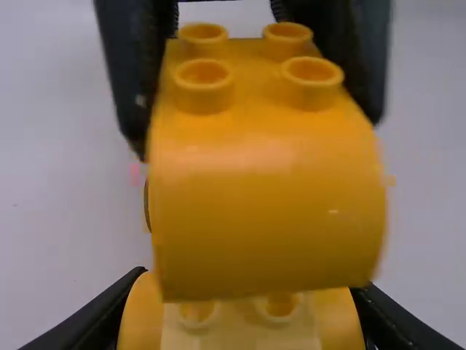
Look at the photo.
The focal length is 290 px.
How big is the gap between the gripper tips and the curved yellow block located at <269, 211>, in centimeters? 6.4 centimeters
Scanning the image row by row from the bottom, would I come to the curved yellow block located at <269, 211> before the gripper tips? no
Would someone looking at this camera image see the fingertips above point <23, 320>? yes
